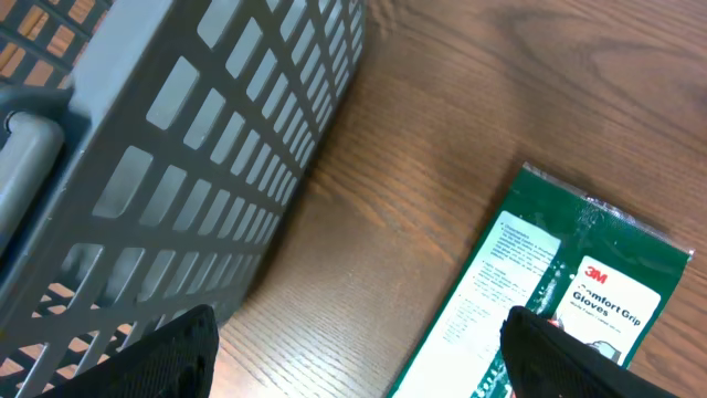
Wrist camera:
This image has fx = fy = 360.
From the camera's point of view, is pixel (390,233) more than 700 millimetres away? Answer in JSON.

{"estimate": false}

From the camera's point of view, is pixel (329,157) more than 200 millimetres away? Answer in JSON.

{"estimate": true}

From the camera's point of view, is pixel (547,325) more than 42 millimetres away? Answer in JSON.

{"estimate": true}

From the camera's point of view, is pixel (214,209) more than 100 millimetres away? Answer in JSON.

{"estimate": true}

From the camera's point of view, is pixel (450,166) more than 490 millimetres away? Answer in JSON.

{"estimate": false}

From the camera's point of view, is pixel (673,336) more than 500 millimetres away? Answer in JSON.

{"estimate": false}

